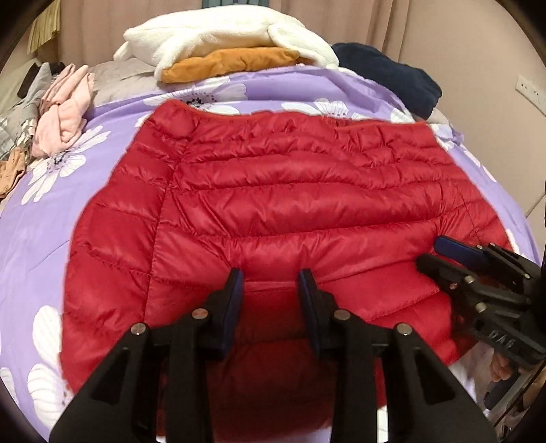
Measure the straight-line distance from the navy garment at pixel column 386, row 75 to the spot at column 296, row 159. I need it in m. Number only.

0.51

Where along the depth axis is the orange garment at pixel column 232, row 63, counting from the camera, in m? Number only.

0.34

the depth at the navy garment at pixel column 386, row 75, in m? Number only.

0.39

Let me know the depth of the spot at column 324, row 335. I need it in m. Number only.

0.07

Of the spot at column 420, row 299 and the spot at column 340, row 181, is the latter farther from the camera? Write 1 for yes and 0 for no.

1

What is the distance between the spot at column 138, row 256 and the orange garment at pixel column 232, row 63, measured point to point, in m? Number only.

0.43

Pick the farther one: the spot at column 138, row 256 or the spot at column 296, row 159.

spot at column 296, row 159

